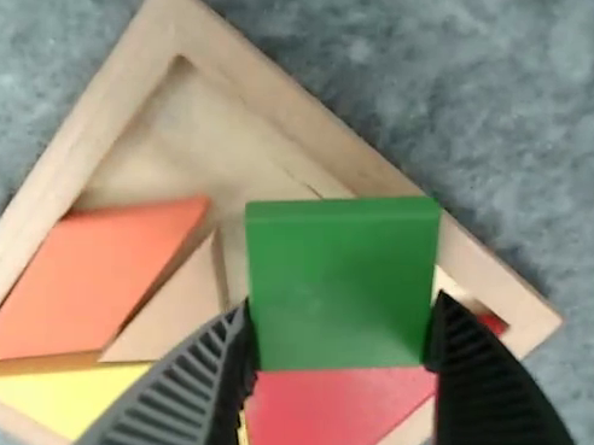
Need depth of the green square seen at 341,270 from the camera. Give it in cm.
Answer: 10.8cm
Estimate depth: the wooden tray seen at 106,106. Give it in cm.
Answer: 11.8cm
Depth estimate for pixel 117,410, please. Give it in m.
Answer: 0.091m
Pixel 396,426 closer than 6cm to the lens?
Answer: no
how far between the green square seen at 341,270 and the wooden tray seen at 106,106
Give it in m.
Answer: 0.060m
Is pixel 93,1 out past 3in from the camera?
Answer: yes
